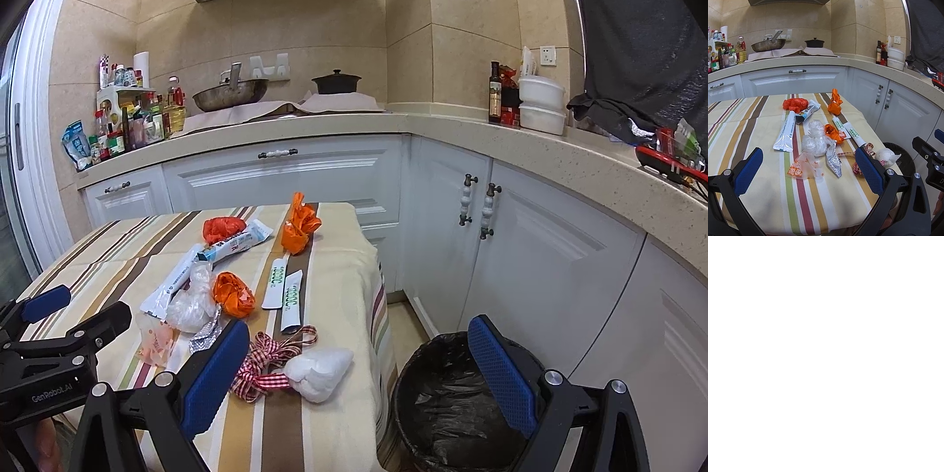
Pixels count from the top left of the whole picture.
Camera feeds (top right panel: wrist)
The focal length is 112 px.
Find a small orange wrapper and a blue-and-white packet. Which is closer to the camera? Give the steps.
Small orange wrapper: at (833, 133), depth ~ 23.8 cm
Blue-and-white packet: at (808, 113), depth ~ 31.8 cm
Depths: 23.8 < 31.8
Closer to the camera: small orange wrapper
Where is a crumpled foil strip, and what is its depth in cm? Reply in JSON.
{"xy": [833, 161], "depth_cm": 19.9}
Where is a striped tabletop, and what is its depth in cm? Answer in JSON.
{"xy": [718, 130], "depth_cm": 27.9}
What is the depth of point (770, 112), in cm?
37.7
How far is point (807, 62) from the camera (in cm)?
68.0
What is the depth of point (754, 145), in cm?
24.4
